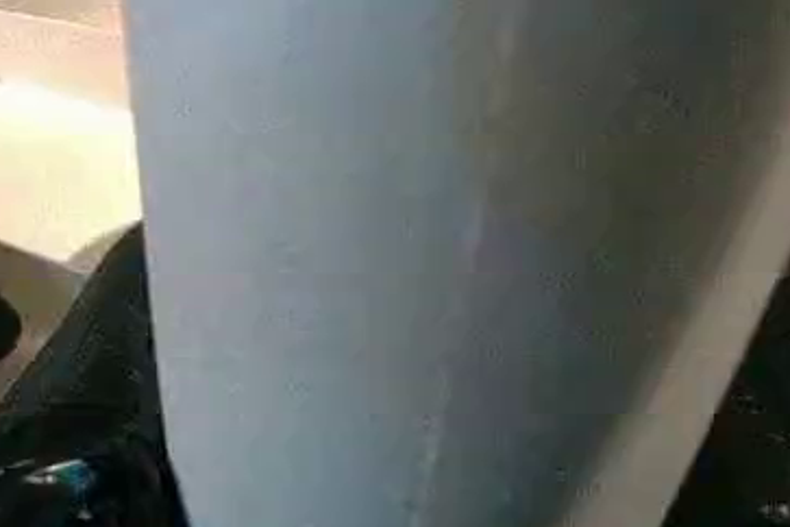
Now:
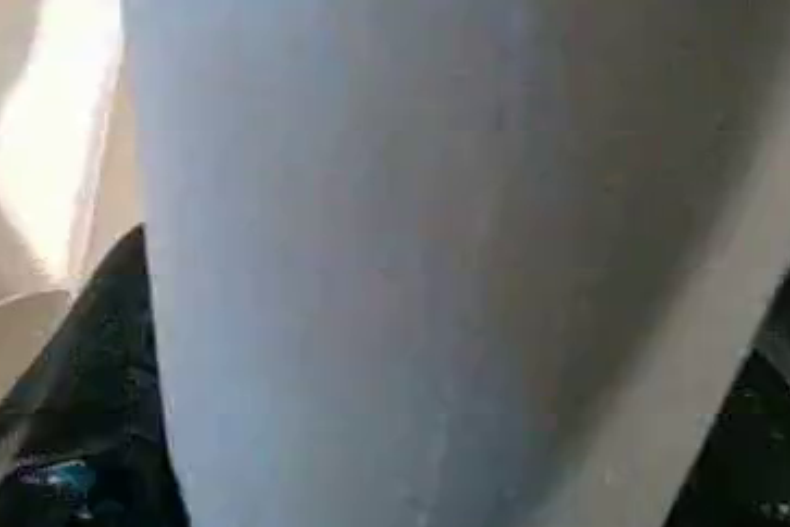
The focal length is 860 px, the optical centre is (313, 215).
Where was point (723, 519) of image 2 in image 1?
on the gripper
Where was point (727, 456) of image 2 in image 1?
on the gripper
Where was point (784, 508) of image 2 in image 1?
on the gripper
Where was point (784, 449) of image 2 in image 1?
on the gripper
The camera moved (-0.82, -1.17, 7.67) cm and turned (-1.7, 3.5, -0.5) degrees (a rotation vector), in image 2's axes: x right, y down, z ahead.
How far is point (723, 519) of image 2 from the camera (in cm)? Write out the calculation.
In image 1: it moves with the camera, so can't triangulate
Depth by eye ≈ 7.1 cm
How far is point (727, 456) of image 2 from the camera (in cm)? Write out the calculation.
In image 1: it moves with the camera, so can't triangulate
Depth by eye ≈ 7.3 cm
